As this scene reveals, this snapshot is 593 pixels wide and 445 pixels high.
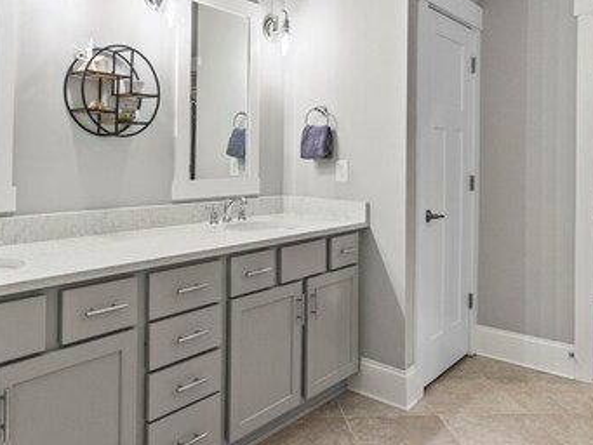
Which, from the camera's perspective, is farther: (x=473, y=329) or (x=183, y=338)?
(x=473, y=329)

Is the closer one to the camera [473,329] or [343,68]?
[343,68]

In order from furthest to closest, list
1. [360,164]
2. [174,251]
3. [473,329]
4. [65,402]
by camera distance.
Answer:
[473,329] → [360,164] → [174,251] → [65,402]

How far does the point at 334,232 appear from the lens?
264 cm

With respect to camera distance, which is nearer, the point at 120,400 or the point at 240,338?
the point at 120,400

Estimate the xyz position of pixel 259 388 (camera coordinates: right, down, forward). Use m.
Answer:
(-0.16, 0.67, 2.30)

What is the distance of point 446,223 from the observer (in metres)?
3.20

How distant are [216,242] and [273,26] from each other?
1512 mm

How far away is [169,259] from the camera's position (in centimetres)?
179

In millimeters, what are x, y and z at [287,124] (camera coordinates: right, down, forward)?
(-58, -585, 3157)

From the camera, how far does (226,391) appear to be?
2153 mm

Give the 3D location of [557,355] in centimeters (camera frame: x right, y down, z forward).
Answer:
(147, 74, 337)

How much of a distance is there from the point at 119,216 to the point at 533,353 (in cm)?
256

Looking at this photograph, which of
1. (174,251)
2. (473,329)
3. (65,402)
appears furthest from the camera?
(473,329)

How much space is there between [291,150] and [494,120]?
1318 mm

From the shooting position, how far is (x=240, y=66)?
286 centimetres

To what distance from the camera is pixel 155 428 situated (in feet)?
6.09

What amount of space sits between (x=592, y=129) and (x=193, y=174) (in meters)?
2.21

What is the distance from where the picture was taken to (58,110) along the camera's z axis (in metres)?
2.04

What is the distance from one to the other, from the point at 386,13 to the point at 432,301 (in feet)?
5.14

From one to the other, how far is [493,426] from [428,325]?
0.56 meters

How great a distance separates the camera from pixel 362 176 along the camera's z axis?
289 cm

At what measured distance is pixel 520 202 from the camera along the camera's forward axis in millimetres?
3439
